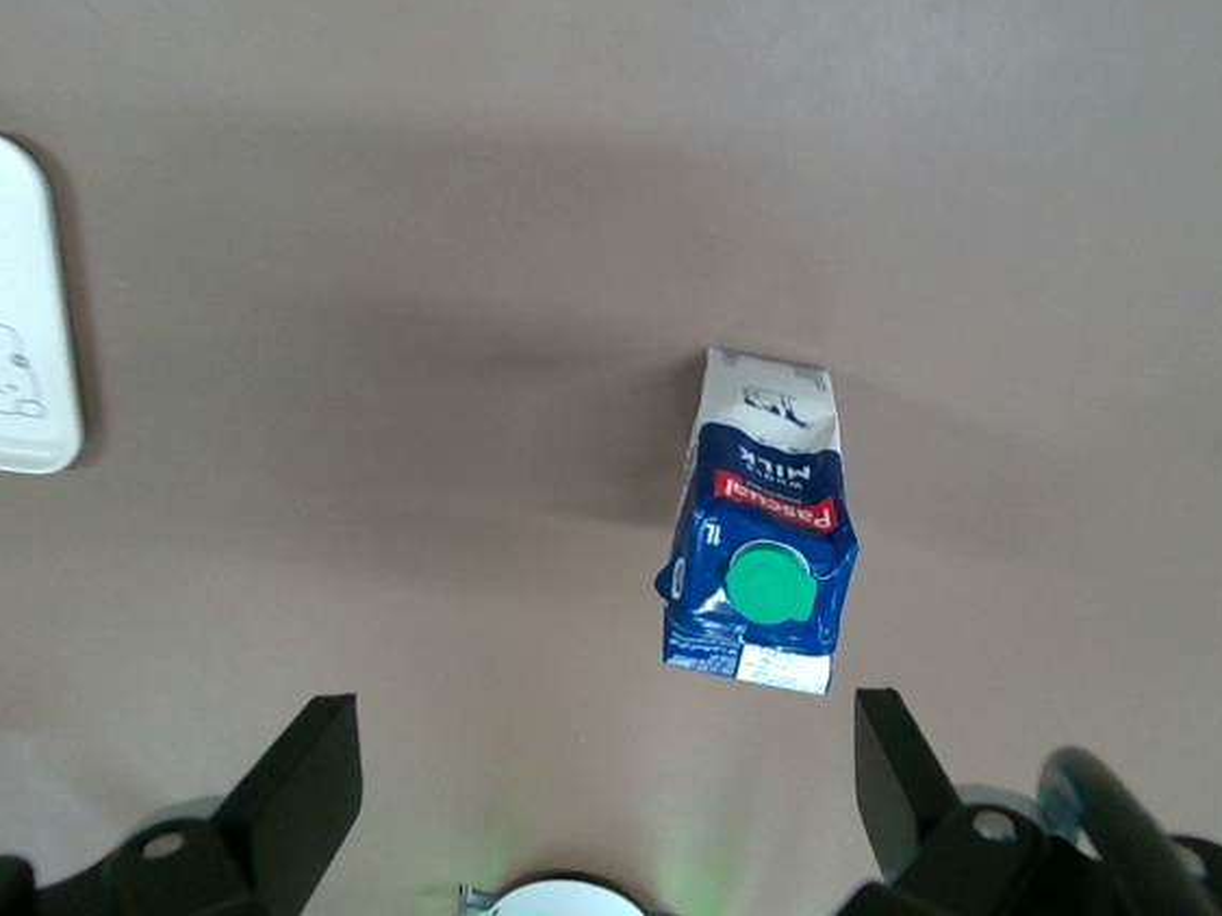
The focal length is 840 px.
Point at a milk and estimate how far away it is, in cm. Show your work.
Pixel: (758, 535)
Endpoints: (683, 503), (859, 541)
Apparent size = √((859 − 683)² + (541 − 503)²) = 180 px
Physical size ≈ 7.4 cm
Depth = focal length × physical size / apparent size = 840 × 7.4 / 180 = 34.5 cm
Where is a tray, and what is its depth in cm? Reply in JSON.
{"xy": [11, 309], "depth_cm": 52.4}
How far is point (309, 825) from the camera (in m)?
0.128
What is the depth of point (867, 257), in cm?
48.6
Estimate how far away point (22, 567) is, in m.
0.599
